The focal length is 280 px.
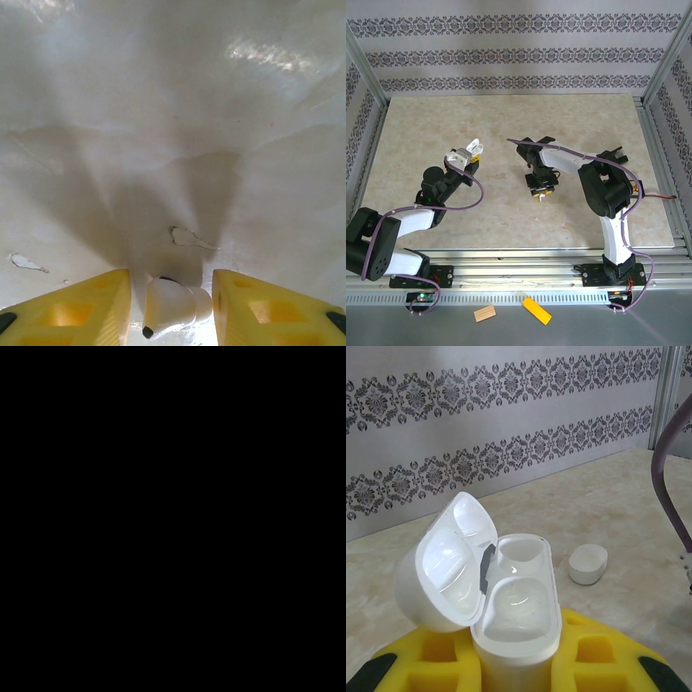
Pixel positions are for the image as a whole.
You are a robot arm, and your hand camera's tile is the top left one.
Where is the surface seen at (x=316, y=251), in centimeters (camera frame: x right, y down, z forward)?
(4.6, 2.5, 9.1)

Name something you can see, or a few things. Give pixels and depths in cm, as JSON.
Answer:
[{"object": "white earbud", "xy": [171, 303], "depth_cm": 8.5}]

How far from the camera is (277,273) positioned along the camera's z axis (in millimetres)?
96

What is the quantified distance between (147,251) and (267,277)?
0.043 metres

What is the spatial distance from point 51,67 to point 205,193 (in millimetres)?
49

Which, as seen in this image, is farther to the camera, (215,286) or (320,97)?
(215,286)

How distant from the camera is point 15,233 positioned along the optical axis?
0.083m

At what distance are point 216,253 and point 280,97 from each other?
51 mm

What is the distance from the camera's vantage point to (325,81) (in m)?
0.064

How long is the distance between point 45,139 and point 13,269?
50 millimetres

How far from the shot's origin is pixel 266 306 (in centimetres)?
7.1

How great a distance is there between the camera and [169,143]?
0.231ft

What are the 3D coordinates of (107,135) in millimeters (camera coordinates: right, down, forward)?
(-16, -9, 69)

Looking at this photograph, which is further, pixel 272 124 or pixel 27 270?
pixel 27 270

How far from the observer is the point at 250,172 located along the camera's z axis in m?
0.076

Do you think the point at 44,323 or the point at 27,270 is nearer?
the point at 44,323

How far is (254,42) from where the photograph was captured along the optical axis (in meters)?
0.060

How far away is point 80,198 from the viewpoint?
0.078 meters
